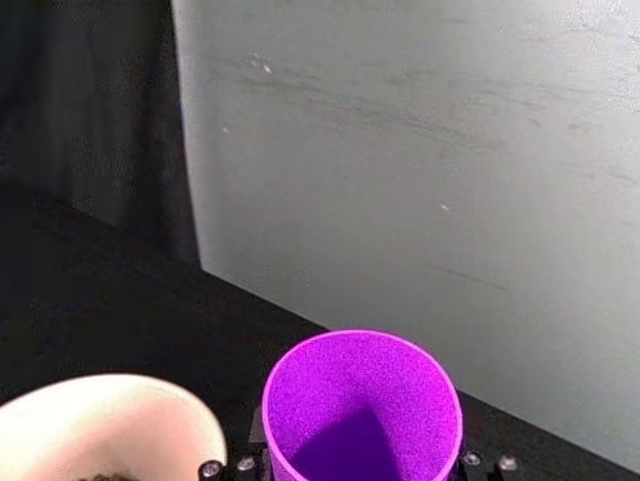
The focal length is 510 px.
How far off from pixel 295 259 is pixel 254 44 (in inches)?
14.14

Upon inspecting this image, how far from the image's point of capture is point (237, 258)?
3.182 feet

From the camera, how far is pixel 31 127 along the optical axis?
794 millimetres

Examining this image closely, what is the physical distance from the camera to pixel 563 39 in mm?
556

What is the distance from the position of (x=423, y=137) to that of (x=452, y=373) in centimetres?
36.1

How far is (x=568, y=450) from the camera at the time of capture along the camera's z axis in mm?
370

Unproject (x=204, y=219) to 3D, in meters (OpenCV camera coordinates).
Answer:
(-0.226, -0.040, 0.988)

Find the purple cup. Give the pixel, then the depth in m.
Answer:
[362,435], 0.165 m

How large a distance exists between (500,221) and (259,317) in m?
0.35

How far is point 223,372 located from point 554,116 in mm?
463

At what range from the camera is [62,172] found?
843 millimetres

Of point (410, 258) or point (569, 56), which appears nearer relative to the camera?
point (569, 56)

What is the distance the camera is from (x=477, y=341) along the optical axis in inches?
29.01

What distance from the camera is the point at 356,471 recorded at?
0.17 meters

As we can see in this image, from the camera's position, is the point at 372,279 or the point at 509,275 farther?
the point at 372,279

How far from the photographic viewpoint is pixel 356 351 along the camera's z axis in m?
0.16

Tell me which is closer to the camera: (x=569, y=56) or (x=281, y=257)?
(x=569, y=56)

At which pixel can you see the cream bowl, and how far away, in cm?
[50,457], 28.2 cm

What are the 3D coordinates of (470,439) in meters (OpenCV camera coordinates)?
(0.111, 0.146, 0.373)
